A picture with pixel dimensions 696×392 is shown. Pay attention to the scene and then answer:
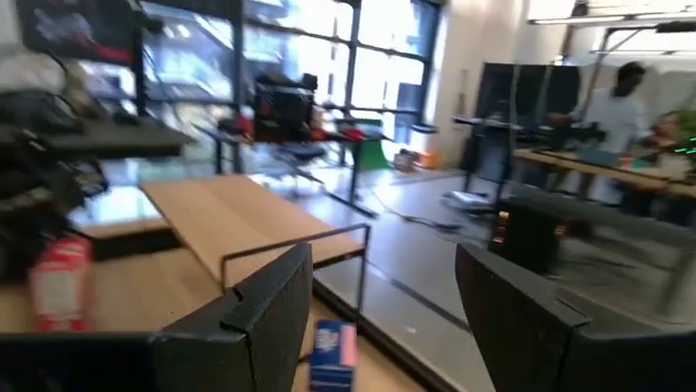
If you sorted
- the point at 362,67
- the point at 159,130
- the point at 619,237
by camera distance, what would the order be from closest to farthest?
the point at 159,130
the point at 619,237
the point at 362,67

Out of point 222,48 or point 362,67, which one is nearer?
point 222,48

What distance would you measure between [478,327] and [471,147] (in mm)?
4232

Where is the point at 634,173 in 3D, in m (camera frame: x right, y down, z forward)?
(1.907, -0.152, 2.296)

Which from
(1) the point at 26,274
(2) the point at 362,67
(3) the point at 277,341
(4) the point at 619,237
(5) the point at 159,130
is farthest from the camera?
(2) the point at 362,67

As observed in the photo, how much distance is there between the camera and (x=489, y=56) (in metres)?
4.851

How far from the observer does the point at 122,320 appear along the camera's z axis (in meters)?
0.512

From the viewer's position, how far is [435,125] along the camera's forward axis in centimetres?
536.2

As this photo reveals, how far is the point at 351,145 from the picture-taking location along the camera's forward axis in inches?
124.76

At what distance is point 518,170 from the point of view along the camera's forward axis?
120.82 inches

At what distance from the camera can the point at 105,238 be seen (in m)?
0.685

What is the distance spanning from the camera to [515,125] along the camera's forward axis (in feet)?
10.673

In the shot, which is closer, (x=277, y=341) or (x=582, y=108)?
(x=277, y=341)

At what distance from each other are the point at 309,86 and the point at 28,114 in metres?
2.050

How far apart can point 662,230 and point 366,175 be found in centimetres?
329.0

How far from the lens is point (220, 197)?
0.617m

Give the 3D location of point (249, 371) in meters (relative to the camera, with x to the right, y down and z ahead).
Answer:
(-0.017, 0.030, 0.061)

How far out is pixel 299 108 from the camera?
7.997 ft

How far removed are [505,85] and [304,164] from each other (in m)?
2.172

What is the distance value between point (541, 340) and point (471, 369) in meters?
1.892

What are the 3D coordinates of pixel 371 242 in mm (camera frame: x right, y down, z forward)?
(196, 388, 2932)

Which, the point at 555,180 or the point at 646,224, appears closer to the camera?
the point at 646,224

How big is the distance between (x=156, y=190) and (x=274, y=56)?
11.131 feet
